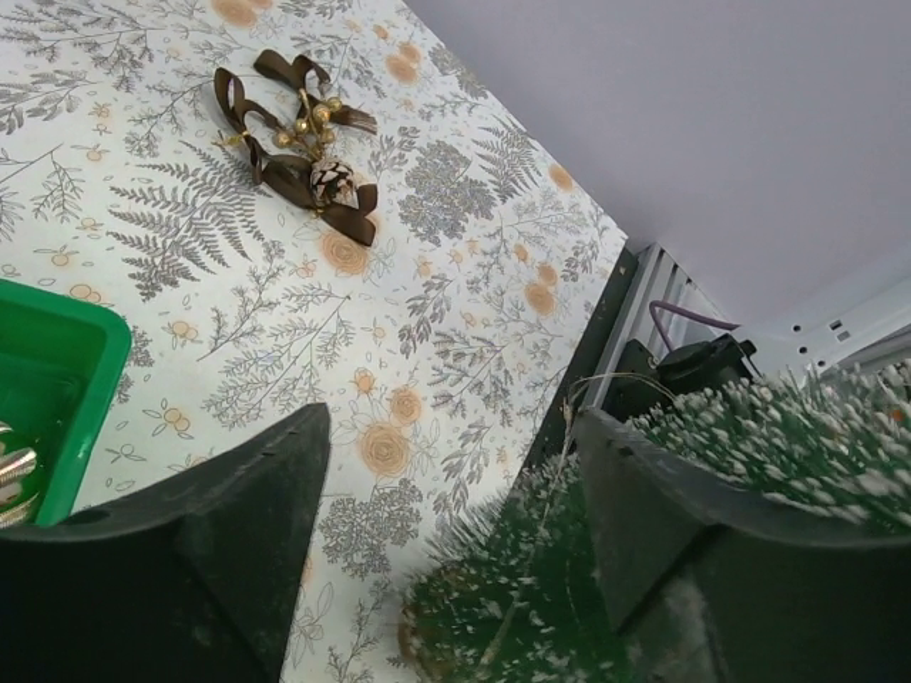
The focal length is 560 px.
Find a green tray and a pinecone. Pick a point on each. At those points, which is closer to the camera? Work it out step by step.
Green tray: at (64, 347), depth: about 29.8 cm
Pinecone: at (333, 177), depth: about 44.9 cm
Compare the depths: 29.8 < 44.9
Answer: green tray
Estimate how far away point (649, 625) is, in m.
0.094
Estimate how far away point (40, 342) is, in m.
0.294
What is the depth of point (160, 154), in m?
0.412
